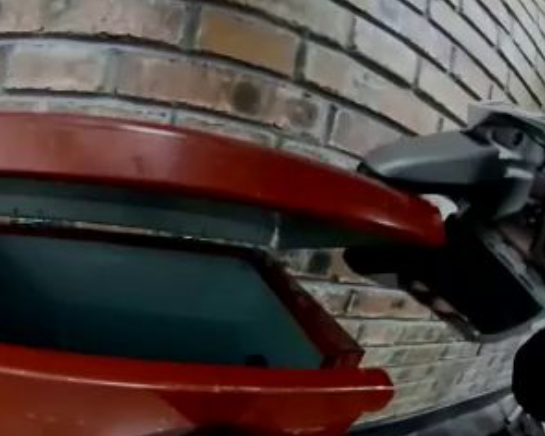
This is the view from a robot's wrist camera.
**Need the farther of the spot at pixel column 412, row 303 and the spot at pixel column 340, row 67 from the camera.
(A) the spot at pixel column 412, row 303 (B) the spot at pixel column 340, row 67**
A

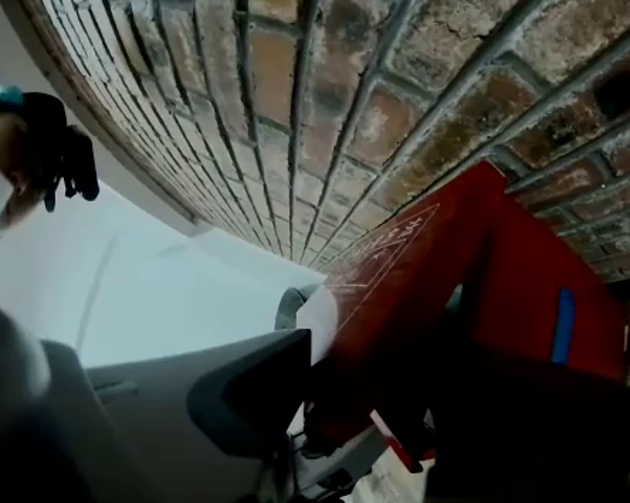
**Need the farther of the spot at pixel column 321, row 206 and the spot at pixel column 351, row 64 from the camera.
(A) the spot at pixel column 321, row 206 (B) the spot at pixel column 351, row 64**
A

